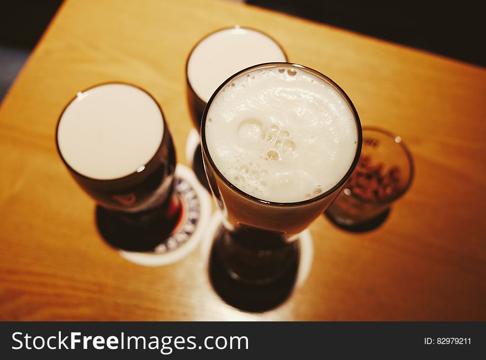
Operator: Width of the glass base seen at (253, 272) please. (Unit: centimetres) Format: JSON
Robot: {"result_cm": 7.0}
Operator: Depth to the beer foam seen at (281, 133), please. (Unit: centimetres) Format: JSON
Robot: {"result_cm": 29.7}
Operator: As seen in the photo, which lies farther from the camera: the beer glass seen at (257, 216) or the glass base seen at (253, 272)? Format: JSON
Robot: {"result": "glass base"}
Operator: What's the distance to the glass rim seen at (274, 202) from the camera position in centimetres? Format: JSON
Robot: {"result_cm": 27.7}
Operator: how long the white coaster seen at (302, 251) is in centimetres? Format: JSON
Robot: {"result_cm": 9.1}
